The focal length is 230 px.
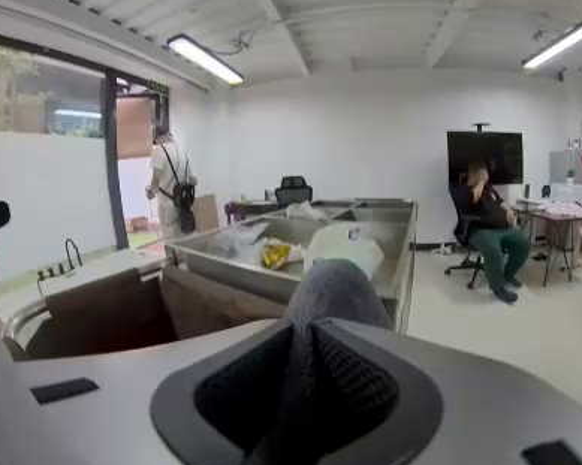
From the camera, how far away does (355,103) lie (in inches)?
112.60

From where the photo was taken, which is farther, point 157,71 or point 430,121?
point 430,121

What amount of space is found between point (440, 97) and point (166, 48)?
12.447 ft

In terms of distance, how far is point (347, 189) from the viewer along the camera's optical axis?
128.70 inches

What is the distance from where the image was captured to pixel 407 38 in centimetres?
196.1

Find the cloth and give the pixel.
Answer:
(323, 310)

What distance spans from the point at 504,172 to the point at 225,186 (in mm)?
4248

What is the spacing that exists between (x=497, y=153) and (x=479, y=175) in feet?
2.391

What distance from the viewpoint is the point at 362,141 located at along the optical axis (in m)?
3.001

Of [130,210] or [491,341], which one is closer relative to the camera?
[491,341]

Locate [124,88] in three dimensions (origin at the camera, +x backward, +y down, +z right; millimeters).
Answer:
(-2132, -1719, -2132)

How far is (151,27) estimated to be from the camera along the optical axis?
61.72 inches

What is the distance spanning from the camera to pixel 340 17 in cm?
169.2

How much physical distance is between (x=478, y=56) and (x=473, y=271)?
3.038 metres

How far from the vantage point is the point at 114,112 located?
2005 mm

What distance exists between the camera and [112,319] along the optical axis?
351mm

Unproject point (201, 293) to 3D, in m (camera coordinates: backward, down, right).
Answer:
(-0.334, 0.095, -0.136)

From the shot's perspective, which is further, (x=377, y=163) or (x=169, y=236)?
(x=377, y=163)
